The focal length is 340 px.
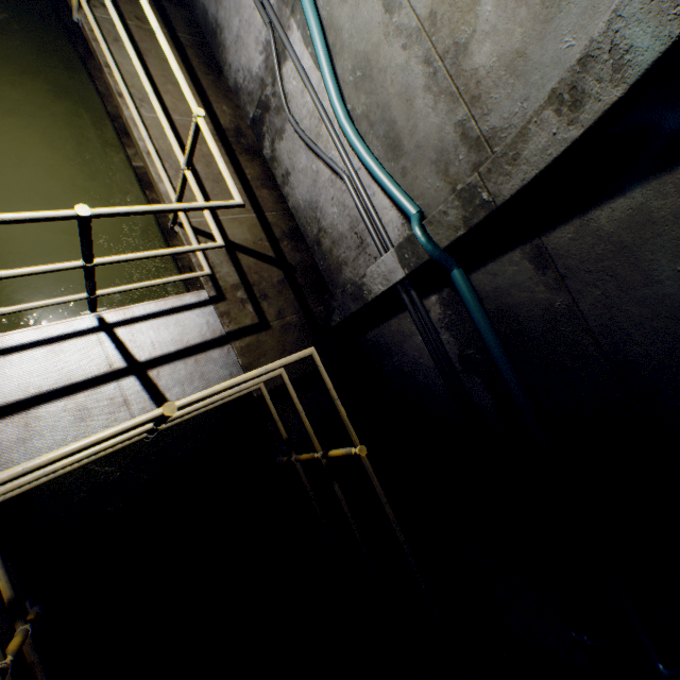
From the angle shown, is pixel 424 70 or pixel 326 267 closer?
pixel 424 70

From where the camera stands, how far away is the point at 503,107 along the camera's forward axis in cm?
206

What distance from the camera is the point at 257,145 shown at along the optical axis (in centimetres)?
423

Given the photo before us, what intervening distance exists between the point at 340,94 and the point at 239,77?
194cm

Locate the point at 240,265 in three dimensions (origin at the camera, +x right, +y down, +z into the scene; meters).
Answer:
(-1.03, -0.78, 3.54)

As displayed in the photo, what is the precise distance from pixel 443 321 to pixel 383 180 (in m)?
1.31

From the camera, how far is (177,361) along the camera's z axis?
292 cm

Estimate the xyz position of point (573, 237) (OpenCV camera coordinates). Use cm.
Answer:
(138, -61, 201)

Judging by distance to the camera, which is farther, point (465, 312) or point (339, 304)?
point (339, 304)

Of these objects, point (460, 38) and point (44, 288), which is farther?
point (44, 288)

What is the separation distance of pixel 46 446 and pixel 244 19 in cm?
457

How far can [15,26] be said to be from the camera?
4113mm

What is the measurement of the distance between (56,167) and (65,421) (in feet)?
10.4

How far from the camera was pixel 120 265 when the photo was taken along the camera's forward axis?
152 inches

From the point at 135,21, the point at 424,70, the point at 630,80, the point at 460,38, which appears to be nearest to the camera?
the point at 630,80

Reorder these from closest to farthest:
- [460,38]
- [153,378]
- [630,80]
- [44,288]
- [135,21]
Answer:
[630,80], [460,38], [153,378], [44,288], [135,21]

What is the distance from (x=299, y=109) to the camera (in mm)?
3545

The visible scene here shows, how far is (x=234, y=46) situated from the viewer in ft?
13.1

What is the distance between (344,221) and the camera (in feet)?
11.7

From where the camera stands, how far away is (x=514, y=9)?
1784 millimetres

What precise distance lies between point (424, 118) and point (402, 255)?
1.01 m

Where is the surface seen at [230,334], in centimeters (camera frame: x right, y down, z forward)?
(-104, -6, 323)

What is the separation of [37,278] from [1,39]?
122 inches
